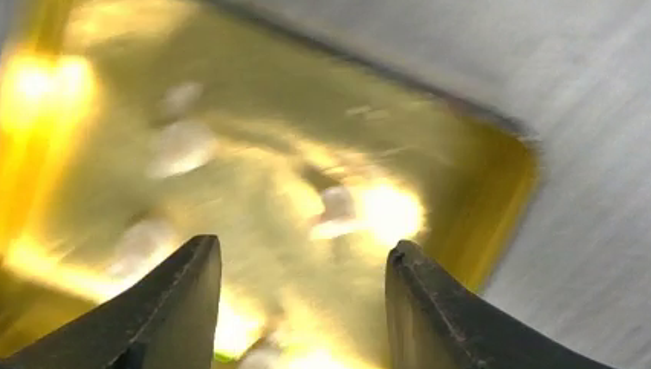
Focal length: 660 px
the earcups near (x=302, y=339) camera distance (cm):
not visible
range the spot at pixel (x=353, y=192) to the spot at pixel (x=482, y=291) (cm):
6.9
sensor-to-spot at pixel (x=436, y=271) distance (cm):
12.0
tray (x, y):
(x=0, y=196)
